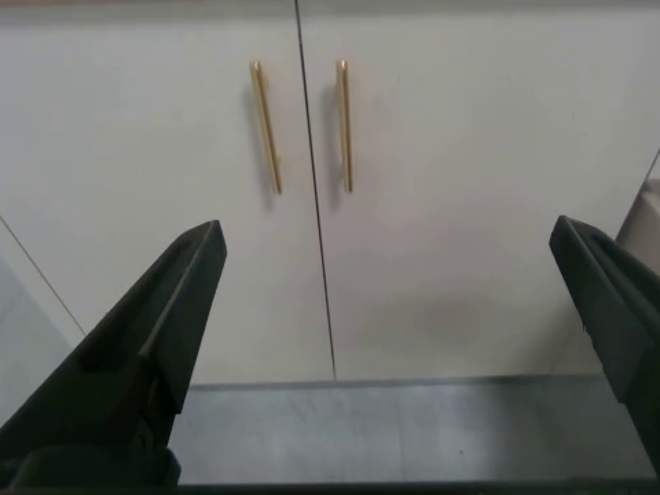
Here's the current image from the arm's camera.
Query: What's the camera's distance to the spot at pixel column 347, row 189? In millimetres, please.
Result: The spot at pixel column 347, row 189 lies at roughly 503mm from the camera.
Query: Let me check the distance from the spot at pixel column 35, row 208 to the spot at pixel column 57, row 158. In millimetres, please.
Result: Measured in 3D, the distance from the spot at pixel column 35, row 208 to the spot at pixel column 57, row 158 is 83mm.
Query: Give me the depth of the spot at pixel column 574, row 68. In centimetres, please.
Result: The distance from the camera to the spot at pixel column 574, row 68 is 41.8cm.
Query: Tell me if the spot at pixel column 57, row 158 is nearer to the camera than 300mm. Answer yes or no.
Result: No
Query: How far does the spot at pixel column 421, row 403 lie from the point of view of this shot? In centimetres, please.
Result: The distance from the camera to the spot at pixel column 421, row 403 is 86.8cm.
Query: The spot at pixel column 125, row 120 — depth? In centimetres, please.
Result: Along the camera's viewing axis, the spot at pixel column 125, row 120 is 45.7cm out.
